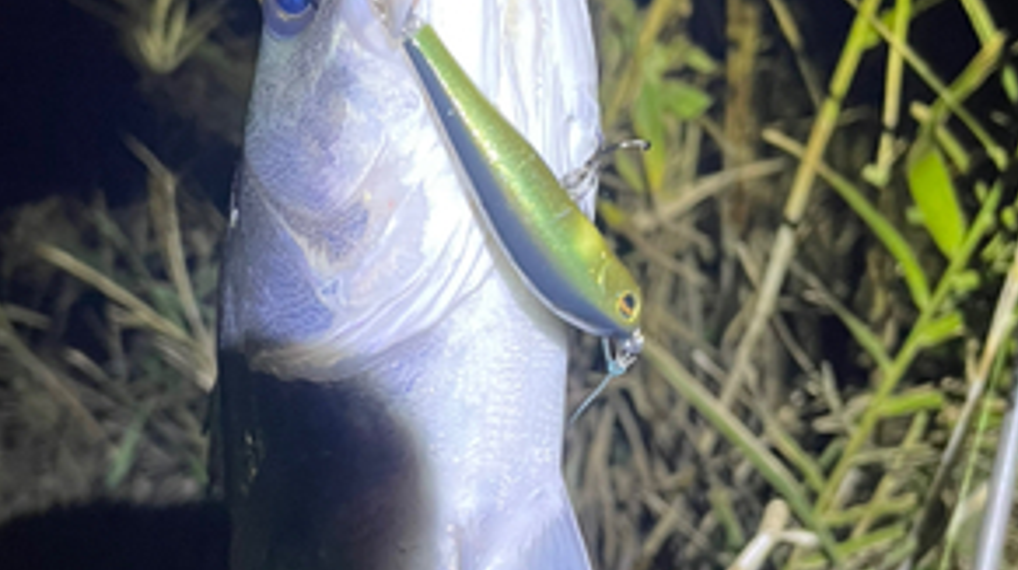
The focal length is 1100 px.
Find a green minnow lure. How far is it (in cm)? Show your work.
Location: (529, 208)
Edges: (407, 29), (634, 358)
Apparent size = √((634 - 407)² + (358 - 29)²) = 400 px
Actual size ≈ 8.5 cm
Depth = focal length · actual size / apparent size = 1100 · 8.5 / 400 = 23.4 cm
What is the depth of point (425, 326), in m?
0.289
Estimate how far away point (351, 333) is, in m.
0.295
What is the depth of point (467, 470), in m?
0.297
